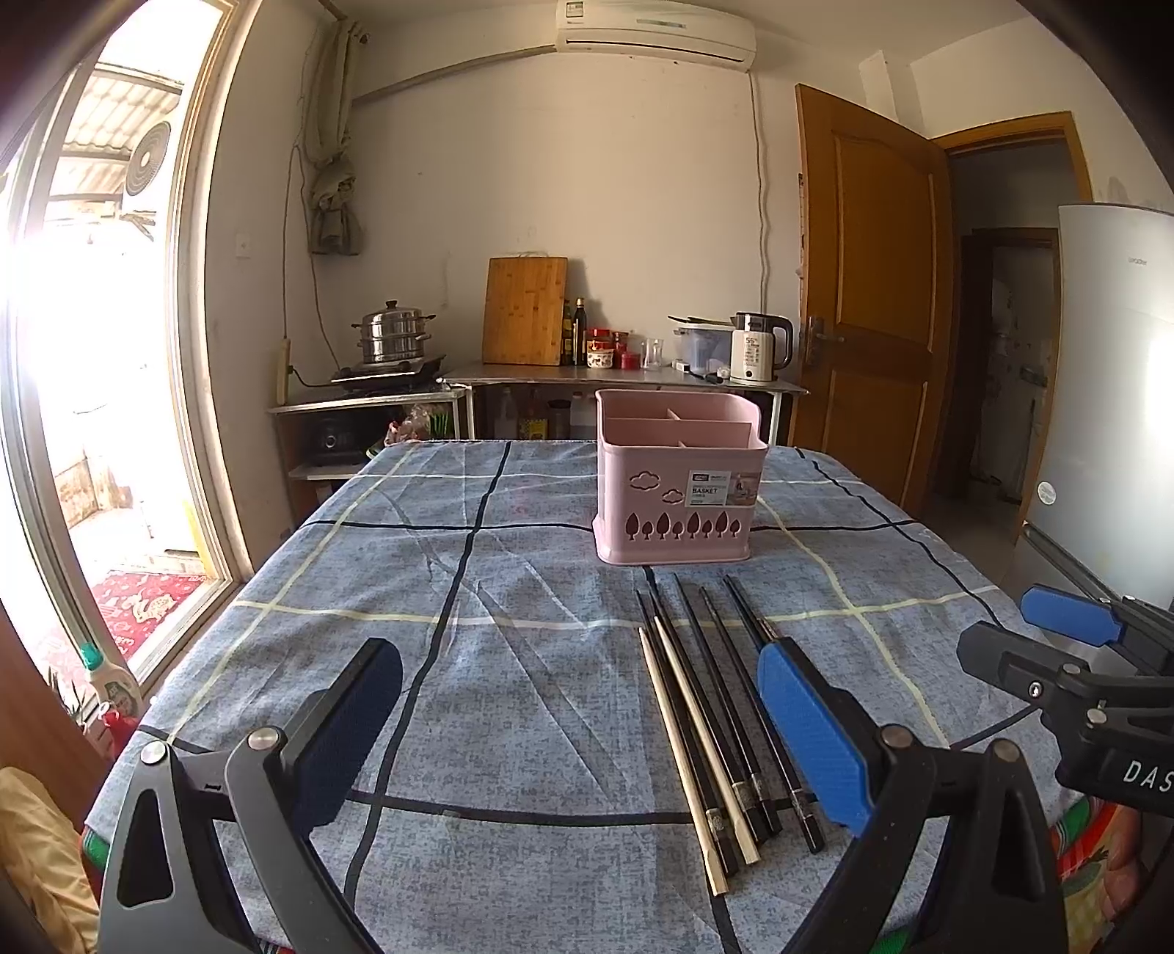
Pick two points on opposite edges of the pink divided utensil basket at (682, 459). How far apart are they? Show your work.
Physical span ~ 14.6 cm
Opposite edges: (598, 477), (760, 478)
Span in pixels = sqrt((760 - 598)**2 + (478 - 477)**2) = 162 px
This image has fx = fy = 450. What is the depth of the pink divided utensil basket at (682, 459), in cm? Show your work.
Depth = focal length * physical span / span in pixels = 450 * 14.6 / 162 = 40.6 cm
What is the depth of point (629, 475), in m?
0.375
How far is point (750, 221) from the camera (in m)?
1.495
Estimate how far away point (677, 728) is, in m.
0.234
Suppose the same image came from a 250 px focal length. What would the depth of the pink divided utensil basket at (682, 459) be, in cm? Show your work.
Depth = focal length * physical span / span in pixels = 250 * 14.6 / 162 = 22.5 cm
